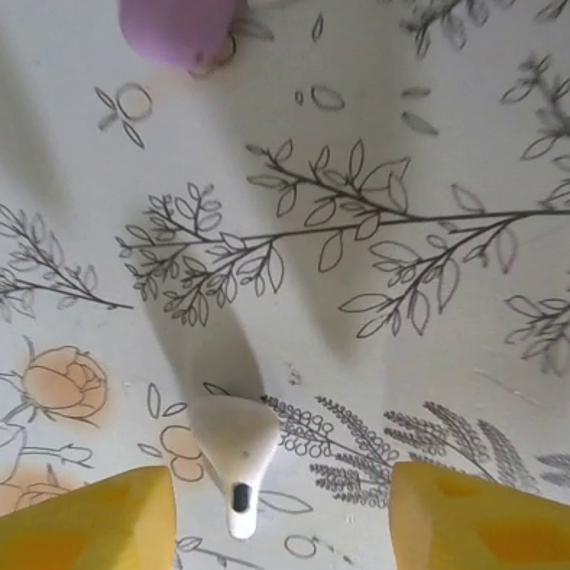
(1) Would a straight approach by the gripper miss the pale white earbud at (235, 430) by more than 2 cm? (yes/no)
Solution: no
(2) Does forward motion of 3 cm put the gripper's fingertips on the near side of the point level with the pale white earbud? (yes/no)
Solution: no
